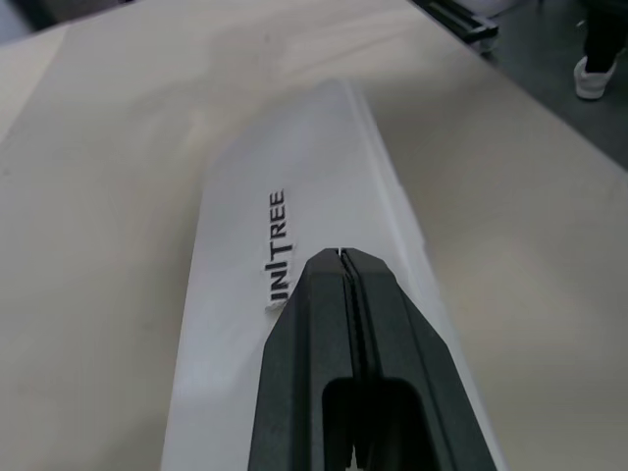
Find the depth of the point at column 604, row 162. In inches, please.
Roughly 7.4 inches from the viewpoint.

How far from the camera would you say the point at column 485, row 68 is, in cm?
The depth is 26.2 centimetres.

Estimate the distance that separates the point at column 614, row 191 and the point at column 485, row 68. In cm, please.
Looks like 13.1 centimetres.

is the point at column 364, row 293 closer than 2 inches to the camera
nope

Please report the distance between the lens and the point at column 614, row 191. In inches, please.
6.9 inches from the camera.

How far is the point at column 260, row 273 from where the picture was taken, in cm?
That's 12.0 centimetres.

